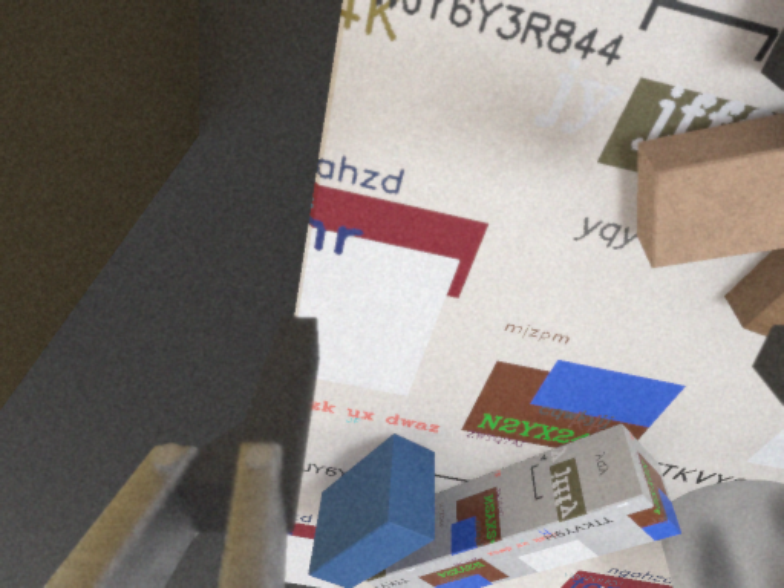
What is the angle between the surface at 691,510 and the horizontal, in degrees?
88
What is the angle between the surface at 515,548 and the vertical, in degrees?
90
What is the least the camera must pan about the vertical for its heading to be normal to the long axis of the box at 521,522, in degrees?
41
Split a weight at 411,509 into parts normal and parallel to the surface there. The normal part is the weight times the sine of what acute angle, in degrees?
0
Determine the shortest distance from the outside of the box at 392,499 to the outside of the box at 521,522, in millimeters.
16
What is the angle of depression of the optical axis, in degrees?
49
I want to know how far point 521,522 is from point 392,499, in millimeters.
77
